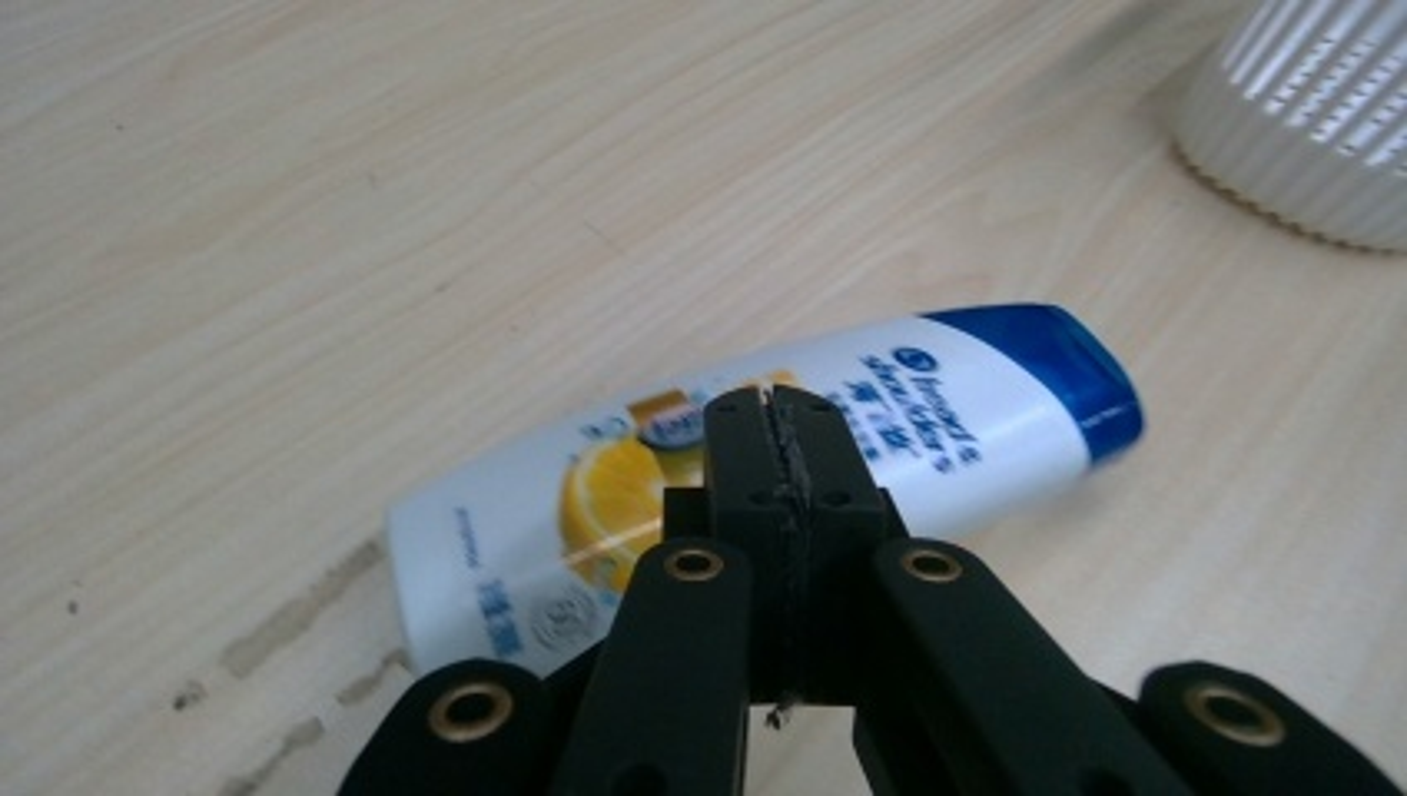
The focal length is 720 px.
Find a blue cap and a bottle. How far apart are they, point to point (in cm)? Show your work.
Blue cap: at (1033, 333), depth: about 17.1 cm
Bottle: at (983, 396), depth: about 16.0 cm
Gap across the image: about 2.2 cm
Depth gap = 17.1 - 16.0 = 1.1 cm
Distance = sqrt(gap across the image^2 + depth gap^2) = sqrt(2.2^2 + 1.1^2) = 2.5 cm
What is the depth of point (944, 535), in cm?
15.5
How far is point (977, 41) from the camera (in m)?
0.28
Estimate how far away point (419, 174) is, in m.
0.23
